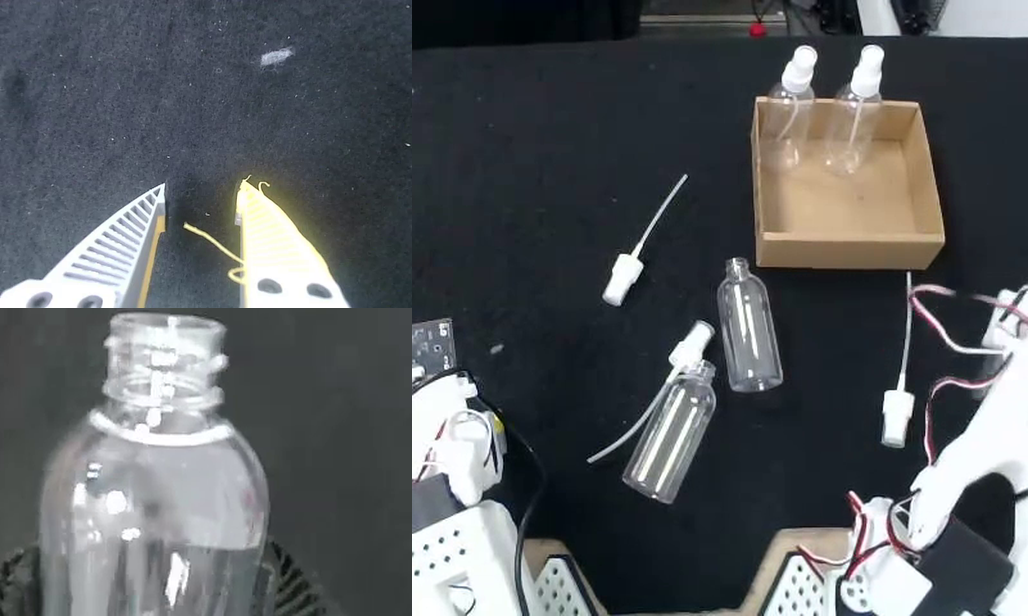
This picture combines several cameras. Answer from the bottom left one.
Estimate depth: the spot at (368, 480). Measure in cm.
20.3cm
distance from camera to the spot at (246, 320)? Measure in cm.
19.9cm
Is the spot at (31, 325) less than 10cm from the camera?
no
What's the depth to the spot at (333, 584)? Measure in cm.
19.9cm
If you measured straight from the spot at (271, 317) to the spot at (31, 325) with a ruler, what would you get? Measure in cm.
7.8cm
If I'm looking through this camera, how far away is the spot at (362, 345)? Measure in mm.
206mm
